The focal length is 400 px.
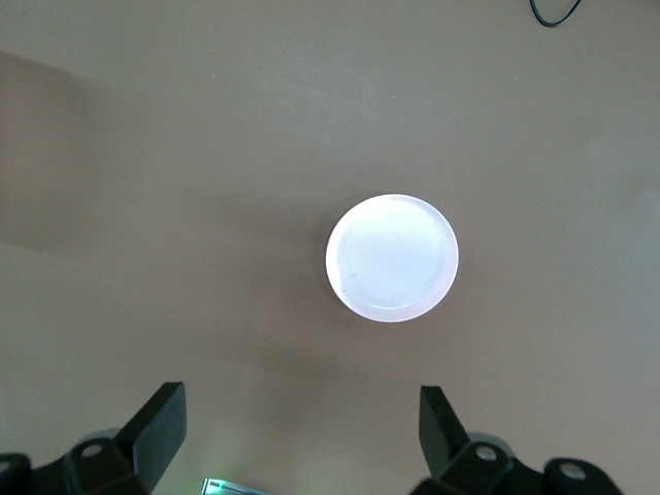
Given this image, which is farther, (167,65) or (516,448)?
(516,448)

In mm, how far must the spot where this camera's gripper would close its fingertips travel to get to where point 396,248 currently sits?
426

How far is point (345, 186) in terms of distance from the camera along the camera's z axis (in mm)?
558

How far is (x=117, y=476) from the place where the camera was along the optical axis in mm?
93

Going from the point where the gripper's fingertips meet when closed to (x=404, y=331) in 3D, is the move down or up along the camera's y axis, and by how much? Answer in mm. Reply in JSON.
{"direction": "down", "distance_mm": 65}

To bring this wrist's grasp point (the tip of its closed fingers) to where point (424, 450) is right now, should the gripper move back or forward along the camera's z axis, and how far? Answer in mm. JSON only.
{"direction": "back", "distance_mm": 22}

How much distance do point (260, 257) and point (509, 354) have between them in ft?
1.342

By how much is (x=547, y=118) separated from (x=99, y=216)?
64.1 cm

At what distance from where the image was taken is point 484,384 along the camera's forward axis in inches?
24.65

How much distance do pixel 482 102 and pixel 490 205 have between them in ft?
0.458

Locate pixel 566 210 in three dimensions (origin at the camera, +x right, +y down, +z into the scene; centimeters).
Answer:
(33.0, -5.4, 55.9)

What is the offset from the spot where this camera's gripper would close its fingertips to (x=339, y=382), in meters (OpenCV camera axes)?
(0.022, 0.150, 0.466)

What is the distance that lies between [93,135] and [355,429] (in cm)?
59.3

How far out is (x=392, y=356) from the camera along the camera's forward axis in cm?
61.8

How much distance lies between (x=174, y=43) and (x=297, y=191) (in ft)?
0.818

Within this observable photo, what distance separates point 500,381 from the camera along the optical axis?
2.047ft

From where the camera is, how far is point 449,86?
52.4 cm

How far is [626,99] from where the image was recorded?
0.524m

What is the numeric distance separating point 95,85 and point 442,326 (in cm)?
59.8

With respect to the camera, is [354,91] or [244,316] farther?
[244,316]

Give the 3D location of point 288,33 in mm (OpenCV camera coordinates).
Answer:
(-58, -280, 514)

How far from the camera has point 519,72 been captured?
0.519 meters

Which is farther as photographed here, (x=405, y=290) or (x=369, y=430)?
(x=369, y=430)

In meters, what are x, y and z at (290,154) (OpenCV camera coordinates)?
(-0.058, -0.131, 0.549)

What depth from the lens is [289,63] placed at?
0.522 metres
